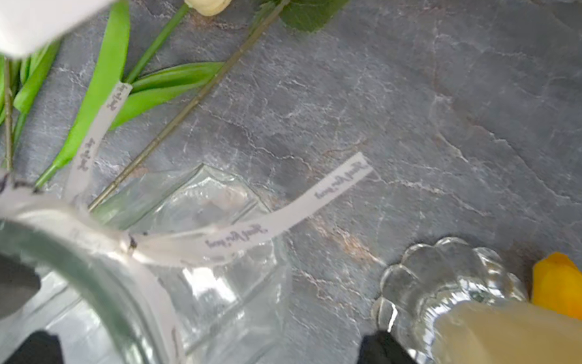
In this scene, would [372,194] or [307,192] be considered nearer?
[307,192]

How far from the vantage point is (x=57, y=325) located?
0.459 ft

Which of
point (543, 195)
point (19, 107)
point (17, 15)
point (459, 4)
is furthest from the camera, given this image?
point (543, 195)

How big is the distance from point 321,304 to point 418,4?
0.609ft

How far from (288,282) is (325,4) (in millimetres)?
163

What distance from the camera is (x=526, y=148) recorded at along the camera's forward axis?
0.998 ft

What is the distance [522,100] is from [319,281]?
0.163 meters

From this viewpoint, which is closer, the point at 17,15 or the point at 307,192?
the point at 17,15

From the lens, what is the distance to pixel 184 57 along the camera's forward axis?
0.267 meters

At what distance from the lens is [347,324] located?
0.997ft

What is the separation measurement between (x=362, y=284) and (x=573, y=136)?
0.505ft

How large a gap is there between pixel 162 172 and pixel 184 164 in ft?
0.050

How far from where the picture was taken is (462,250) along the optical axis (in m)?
0.302

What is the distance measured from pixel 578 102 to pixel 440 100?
8.2 centimetres

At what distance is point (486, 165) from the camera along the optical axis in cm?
30.2

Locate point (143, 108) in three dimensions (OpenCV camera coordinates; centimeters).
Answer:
(-9.4, -4.3, 26.3)

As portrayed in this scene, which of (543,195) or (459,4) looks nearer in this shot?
(459,4)

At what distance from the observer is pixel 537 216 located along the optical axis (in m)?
0.311

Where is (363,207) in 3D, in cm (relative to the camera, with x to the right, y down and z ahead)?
(4.2, 1.2, 29.5)

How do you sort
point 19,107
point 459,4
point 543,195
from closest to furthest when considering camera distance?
point 19,107
point 459,4
point 543,195

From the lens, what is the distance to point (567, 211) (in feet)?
1.025

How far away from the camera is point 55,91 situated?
0.258 metres

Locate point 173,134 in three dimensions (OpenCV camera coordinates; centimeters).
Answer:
(-7.6, -2.9, 27.2)
